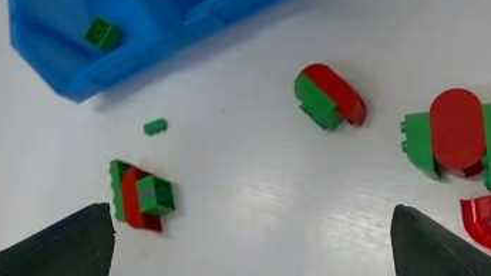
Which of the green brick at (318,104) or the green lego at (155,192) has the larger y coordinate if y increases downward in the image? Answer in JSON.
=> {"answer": "the green lego"}
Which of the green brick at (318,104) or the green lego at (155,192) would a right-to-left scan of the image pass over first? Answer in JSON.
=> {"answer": "the green brick"}
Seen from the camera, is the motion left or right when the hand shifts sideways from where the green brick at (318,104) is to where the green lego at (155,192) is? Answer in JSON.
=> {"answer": "left"}
